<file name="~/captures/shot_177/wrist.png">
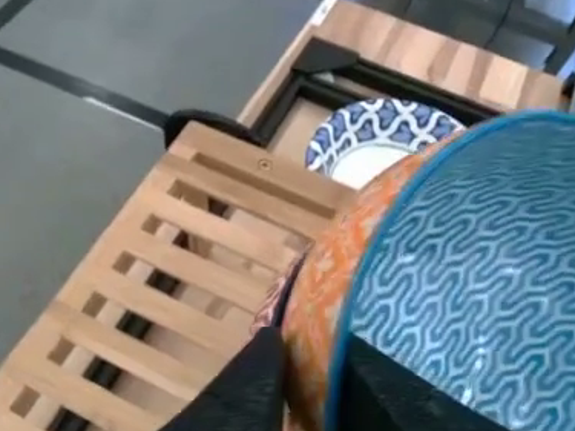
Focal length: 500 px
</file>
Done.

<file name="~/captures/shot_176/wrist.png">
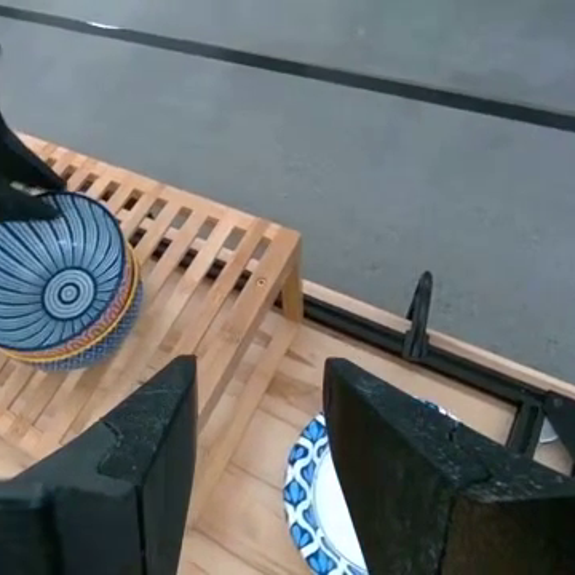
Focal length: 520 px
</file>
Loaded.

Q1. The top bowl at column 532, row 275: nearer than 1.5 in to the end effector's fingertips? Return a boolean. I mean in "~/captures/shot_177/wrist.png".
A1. False

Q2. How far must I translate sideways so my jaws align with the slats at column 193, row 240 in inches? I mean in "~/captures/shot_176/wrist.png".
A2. Close to 1.2 in left.

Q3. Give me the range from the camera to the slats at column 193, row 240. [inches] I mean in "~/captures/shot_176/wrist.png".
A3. Somewhere near 18.3 in.

